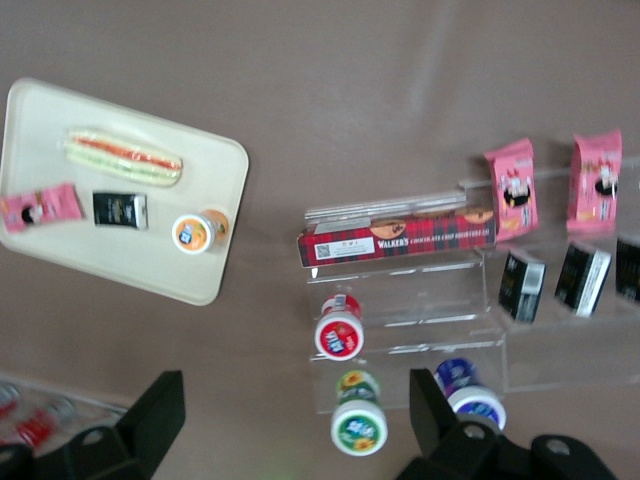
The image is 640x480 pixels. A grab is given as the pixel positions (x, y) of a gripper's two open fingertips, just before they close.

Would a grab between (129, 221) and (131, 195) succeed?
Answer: No

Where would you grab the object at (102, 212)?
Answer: [[123, 185], [124, 231]]

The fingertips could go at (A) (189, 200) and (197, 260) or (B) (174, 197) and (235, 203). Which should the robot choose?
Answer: A

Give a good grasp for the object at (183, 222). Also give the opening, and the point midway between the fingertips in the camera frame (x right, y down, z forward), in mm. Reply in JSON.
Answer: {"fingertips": [[189, 206], [211, 254]], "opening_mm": 75, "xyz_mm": [-176, -14, 548]}

